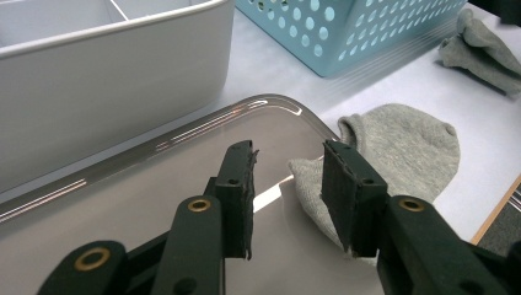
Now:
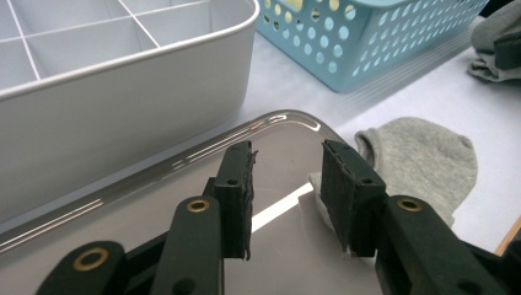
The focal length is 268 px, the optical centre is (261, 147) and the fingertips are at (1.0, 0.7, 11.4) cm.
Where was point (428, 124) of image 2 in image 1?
[412, 111]
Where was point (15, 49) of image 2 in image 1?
out of view
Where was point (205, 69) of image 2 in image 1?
[181, 46]
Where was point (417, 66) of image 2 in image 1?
[404, 53]
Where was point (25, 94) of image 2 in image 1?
out of view
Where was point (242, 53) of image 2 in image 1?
[222, 32]
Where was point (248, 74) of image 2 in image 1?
[229, 55]
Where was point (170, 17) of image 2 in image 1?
out of view
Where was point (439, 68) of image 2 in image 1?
[426, 54]
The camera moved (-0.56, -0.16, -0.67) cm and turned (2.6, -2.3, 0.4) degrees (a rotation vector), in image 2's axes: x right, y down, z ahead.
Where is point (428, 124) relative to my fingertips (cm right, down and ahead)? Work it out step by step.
In image 1: (412, 111)
Lens distortion: small
With the camera's turn undone = (412, 111) rotated by (-2.6, 2.3, -0.4) degrees = (425, 121)
Shift in x = 425 − 428 = -3 px, too small to triangulate
Depth by eye ≈ 21.4 cm
Right of the camera ≈ 13.5 cm
Down from the camera ≈ -1.8 cm
From the fingertips = (right, down, depth) − fingertips = (13.5, -1.8, 21.4) − (1.0, 0.7, 11.4) = (12.5, -2.5, 10.0) cm
Would the fingertips close on that exact spot? no
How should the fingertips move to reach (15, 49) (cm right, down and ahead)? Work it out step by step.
In image 1: out of view, so can't triangulate
Depth by eye ≈ 15.0 cm
Right of the camera = (x − centre x) × depth / focal length = (15 − 261) × 15.0 / 268 = -13.8 cm
Down from the camera = (y − centre y) × depth / focal length = (49 − 147) × 15.0 / 268 = -5.5 cm
From the fingertips = (right, down, depth) − fingertips = (-13.8, -5.5, 15.0) − (1.0, 0.7, 11.4) = (-14.8, -6.2, 3.6) cm
Would the fingertips close on that exact spot? no
